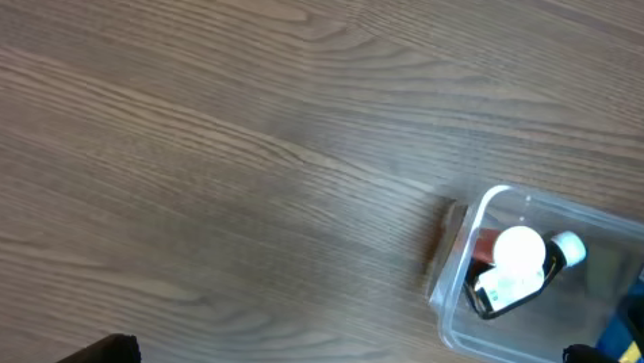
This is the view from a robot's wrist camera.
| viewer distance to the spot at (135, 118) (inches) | 16.6 |
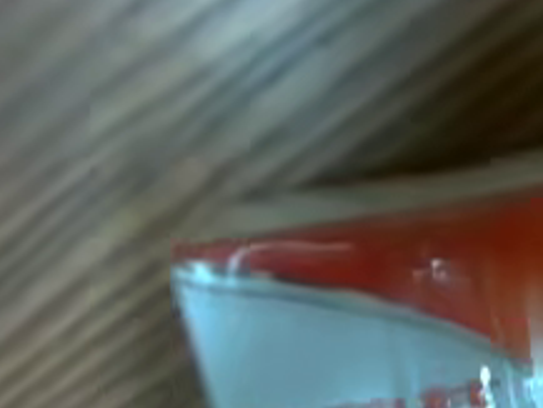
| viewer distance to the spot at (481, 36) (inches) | 4.8 |
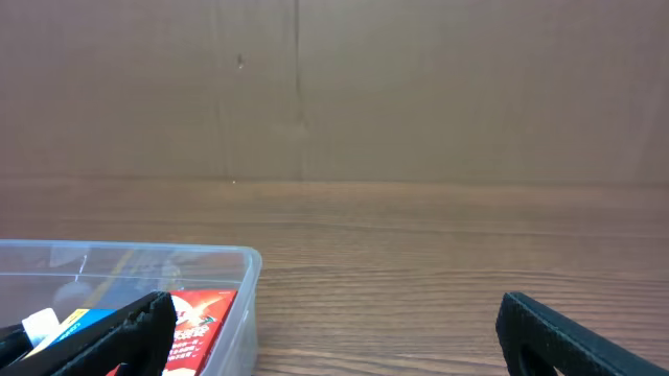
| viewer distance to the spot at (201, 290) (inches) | 10.6 |
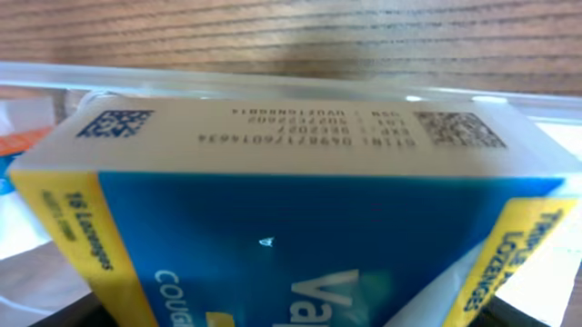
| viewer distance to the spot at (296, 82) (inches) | 6.7 |
